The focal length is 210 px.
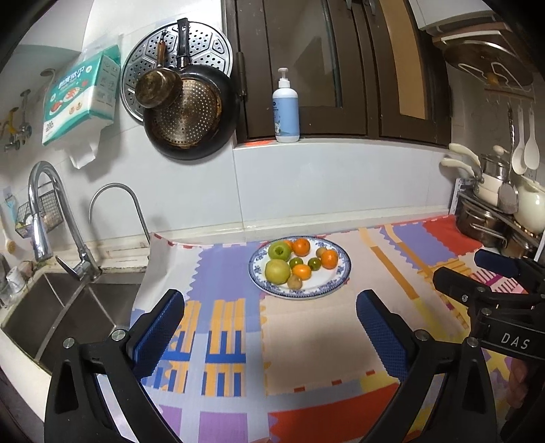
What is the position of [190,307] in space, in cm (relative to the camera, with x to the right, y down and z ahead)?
(-15.2, 14.6, 36.2)

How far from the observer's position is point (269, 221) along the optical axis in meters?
0.54

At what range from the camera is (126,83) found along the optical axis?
32.9cm

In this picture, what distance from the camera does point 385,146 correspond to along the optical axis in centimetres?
45.8

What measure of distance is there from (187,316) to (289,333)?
18.6cm

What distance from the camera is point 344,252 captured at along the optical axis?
1.499ft

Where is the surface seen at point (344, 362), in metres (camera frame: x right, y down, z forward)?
(0.105, 0.185, 0.241)

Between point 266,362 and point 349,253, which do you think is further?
point 349,253

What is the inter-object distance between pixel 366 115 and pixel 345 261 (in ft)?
1.36

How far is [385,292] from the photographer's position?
0.35 meters

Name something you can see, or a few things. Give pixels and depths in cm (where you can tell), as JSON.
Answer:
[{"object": "plate", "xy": [342, 278], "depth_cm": 38.4}, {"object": "mat", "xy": [307, 327], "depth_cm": 30.7}, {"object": "pump bottle", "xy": [285, 107], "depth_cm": 41.4}, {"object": "sink", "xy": [65, 317]}]

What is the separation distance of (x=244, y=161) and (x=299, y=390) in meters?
0.46

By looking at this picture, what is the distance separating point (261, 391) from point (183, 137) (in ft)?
1.56

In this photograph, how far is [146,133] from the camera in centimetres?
37.9

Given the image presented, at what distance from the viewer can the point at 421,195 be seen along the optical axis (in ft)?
1.74

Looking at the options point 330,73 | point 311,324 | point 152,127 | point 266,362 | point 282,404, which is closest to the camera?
point 282,404

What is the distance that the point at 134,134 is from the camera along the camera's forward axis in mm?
398

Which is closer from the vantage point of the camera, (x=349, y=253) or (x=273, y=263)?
(x=273, y=263)
